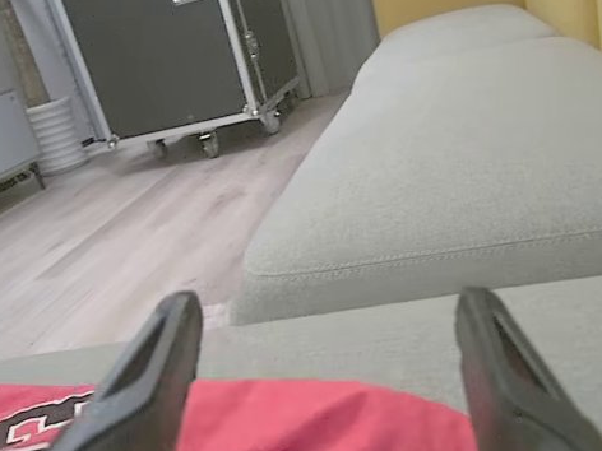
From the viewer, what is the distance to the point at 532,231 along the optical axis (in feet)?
1.827

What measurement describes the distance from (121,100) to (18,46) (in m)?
0.875

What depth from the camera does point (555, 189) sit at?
23.19 inches

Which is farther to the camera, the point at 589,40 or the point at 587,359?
the point at 589,40

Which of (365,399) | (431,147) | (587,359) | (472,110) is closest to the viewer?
(365,399)

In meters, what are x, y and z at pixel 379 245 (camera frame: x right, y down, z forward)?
(0.075, 0.019, 0.602)

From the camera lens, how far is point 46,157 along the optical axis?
3310 mm

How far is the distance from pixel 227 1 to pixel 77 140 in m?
1.390

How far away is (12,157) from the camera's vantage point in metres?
2.901

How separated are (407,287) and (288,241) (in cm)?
14.2

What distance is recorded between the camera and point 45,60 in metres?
3.610

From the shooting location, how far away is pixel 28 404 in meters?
0.307

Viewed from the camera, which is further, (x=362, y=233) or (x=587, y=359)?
(x=362, y=233)

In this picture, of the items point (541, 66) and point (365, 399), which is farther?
point (541, 66)

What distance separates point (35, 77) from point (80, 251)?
5.747ft

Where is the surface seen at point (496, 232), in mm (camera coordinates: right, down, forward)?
(179, 7, 568)

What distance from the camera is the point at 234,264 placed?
1.586m

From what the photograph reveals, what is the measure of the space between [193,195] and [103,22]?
935 millimetres

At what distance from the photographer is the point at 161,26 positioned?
8.639 ft

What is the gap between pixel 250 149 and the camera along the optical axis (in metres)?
2.790

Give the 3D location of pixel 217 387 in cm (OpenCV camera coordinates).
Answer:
(-4.0, 7.8, 29.7)

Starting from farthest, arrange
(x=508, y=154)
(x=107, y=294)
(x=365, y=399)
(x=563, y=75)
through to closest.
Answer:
1. (x=107, y=294)
2. (x=563, y=75)
3. (x=508, y=154)
4. (x=365, y=399)

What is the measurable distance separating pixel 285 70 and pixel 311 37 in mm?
522
